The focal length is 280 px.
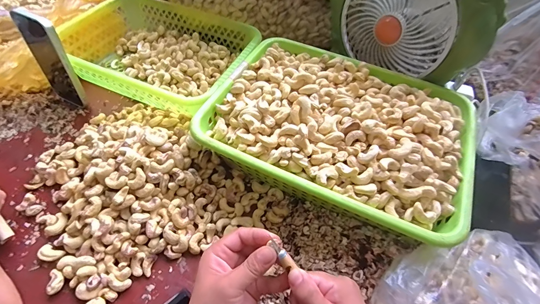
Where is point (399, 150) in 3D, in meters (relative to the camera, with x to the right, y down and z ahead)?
(0.153, -0.002, 0.326)

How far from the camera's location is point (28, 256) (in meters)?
0.35

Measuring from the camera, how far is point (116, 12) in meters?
0.58

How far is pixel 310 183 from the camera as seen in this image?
32.3 centimetres

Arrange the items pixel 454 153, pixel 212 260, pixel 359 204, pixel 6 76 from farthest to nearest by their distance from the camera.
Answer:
pixel 6 76
pixel 454 153
pixel 359 204
pixel 212 260

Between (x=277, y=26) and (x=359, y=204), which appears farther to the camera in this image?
(x=277, y=26)

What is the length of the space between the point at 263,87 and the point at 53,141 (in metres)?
0.35

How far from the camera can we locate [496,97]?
1.270ft

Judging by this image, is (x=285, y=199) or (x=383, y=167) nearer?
(x=383, y=167)

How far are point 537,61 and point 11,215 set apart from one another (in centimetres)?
88.0

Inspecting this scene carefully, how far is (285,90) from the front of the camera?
396 millimetres

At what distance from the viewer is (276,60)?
472 mm

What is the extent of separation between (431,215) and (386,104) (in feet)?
0.54

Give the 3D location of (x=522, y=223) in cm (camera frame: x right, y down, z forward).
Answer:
(33.0, 9.3, 36.2)

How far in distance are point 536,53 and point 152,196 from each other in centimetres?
69.0

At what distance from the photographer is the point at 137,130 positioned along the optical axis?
390mm

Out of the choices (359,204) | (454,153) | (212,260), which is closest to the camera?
(212,260)

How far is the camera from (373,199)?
1.034 feet

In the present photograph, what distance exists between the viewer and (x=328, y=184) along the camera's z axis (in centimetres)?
32.4

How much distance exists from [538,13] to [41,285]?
871mm

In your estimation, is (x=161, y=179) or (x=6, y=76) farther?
(x=6, y=76)

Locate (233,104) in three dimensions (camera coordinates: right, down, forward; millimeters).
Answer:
(-51, -67, 390)

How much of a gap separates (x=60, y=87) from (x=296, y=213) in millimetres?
495
